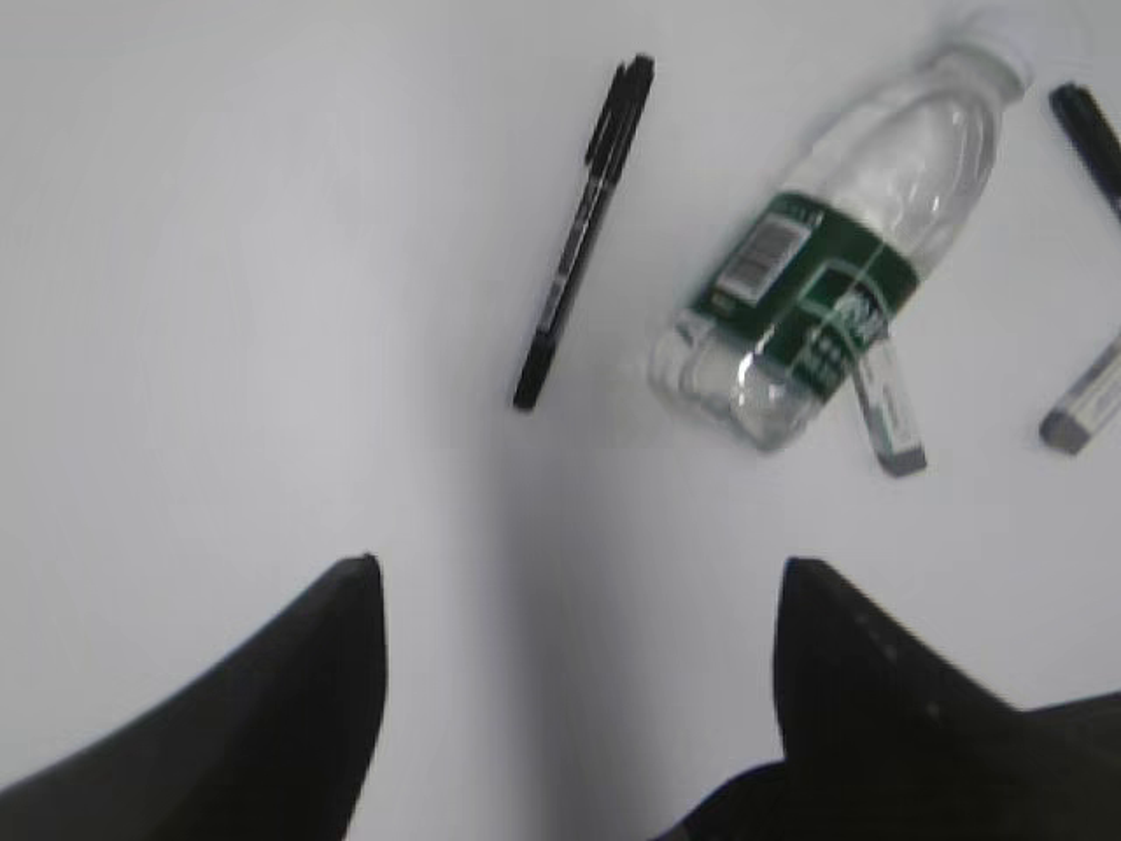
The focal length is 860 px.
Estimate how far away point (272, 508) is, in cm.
31.8
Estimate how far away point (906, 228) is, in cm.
27.4
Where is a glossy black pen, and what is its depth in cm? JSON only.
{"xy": [613, 135], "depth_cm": 30.7}
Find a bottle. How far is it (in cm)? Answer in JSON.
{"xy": [869, 211], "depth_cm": 27.3}
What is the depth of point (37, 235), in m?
0.299
